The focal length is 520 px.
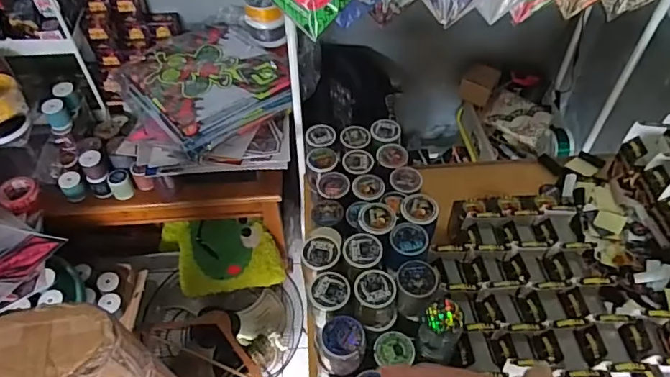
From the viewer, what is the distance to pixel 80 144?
1.446 m

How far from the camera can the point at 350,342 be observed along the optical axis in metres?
0.643

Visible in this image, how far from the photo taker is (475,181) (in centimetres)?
104.9

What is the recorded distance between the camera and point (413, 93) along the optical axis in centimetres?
191.6

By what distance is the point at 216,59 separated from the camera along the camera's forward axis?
1.472 meters

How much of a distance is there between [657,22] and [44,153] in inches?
63.67

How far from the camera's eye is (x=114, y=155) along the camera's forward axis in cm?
141.7

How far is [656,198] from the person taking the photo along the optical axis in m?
0.916

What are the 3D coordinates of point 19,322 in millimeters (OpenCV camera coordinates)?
(-477, 203, 791)

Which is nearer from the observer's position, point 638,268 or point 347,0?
point 638,268

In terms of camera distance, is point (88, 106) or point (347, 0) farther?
point (88, 106)

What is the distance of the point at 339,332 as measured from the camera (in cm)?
65.0

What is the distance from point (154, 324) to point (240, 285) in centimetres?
30.9

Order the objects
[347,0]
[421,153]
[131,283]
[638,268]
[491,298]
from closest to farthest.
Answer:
[491,298]
[638,268]
[347,0]
[131,283]
[421,153]

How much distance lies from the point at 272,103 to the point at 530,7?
0.684 m

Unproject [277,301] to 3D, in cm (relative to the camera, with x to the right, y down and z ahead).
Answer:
(-18.5, 35.9, 167.0)

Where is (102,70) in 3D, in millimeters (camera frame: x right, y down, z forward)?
(-689, -348, 1551)

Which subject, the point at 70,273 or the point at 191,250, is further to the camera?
the point at 191,250

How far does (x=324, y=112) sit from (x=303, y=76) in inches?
4.73

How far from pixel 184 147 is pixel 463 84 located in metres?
0.960

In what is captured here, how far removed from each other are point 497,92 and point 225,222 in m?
0.989

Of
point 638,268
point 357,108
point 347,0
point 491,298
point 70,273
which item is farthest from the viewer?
point 357,108

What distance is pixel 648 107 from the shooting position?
4.877 ft
